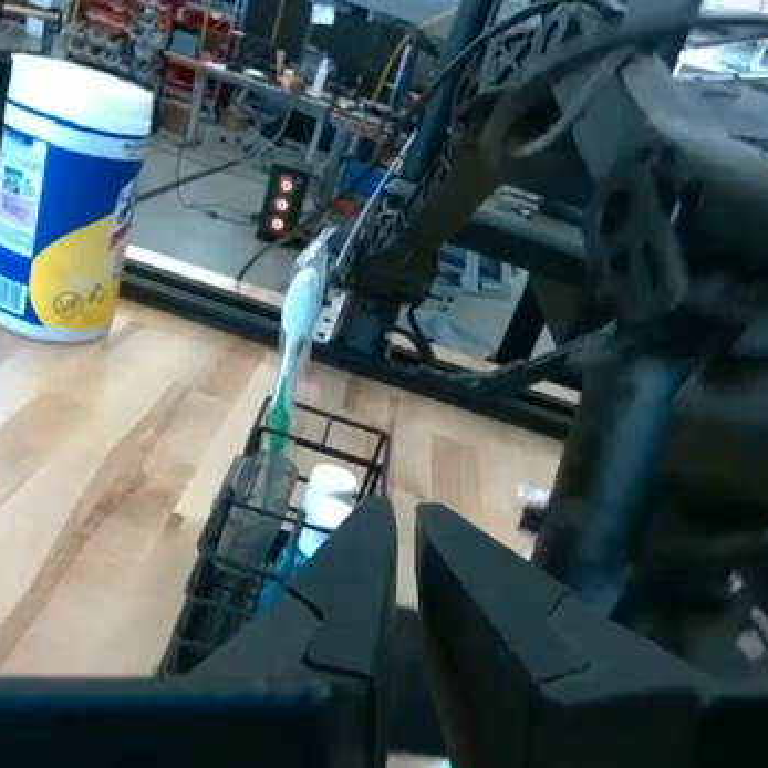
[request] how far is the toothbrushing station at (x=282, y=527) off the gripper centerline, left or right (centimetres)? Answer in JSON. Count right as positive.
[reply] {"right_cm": -3.9}
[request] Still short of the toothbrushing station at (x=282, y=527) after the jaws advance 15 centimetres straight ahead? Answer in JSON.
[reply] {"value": true}
